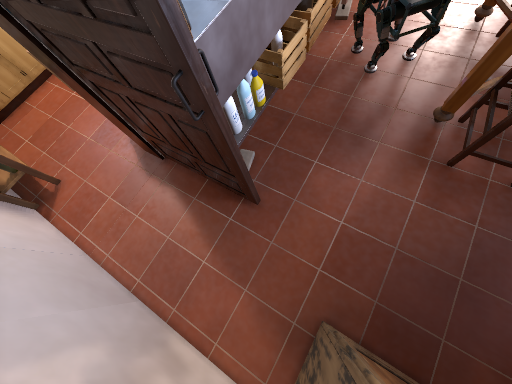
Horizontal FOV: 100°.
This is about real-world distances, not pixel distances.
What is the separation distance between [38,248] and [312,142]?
6.135ft

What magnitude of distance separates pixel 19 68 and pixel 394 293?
3.808 meters

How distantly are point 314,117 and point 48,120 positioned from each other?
8.612 ft

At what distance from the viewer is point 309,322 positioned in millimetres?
1178

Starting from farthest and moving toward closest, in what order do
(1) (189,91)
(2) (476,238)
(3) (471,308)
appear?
(2) (476,238), (3) (471,308), (1) (189,91)

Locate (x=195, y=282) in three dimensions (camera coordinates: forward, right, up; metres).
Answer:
(1.356, -0.383, -0.573)

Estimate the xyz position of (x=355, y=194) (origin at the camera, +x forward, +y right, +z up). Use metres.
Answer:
(1.398, 0.649, -0.016)

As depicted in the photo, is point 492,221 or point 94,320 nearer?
point 94,320

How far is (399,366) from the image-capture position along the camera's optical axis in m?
1.051

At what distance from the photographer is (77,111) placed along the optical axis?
7.089 ft

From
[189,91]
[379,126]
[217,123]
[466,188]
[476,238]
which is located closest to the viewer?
[189,91]

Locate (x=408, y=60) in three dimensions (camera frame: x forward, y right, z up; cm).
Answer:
(171.9, 122.4, 105.5)

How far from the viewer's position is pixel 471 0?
185.5cm

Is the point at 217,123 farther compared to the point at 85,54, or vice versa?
the point at 85,54

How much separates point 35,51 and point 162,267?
50.44 inches

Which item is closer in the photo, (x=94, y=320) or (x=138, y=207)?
(x=94, y=320)

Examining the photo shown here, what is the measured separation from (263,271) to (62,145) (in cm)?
219.6

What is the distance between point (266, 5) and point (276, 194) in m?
1.022

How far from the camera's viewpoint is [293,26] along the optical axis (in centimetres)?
142.4

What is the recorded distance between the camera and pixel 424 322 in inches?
43.23

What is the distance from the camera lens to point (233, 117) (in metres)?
1.291

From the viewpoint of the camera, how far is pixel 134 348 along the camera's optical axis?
0.950 meters

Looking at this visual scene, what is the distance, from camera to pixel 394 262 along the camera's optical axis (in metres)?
1.218
